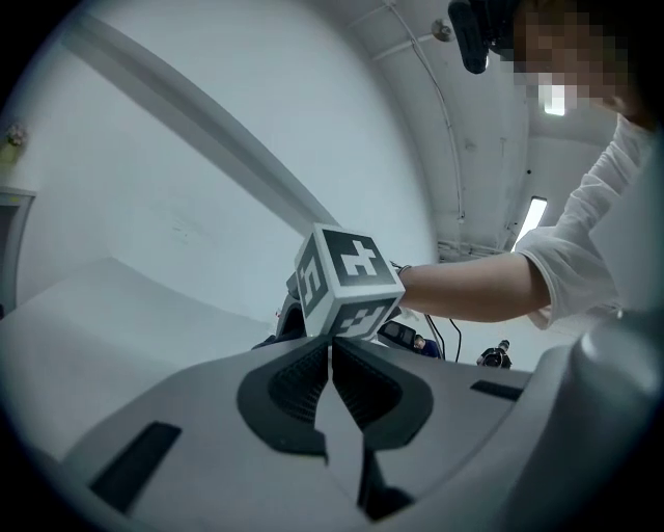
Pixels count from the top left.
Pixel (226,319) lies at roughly 631 mm from the camera.
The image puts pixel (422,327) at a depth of 3201 mm.
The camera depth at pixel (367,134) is 948 mm.
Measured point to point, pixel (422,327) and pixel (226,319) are 3865 mm apart.
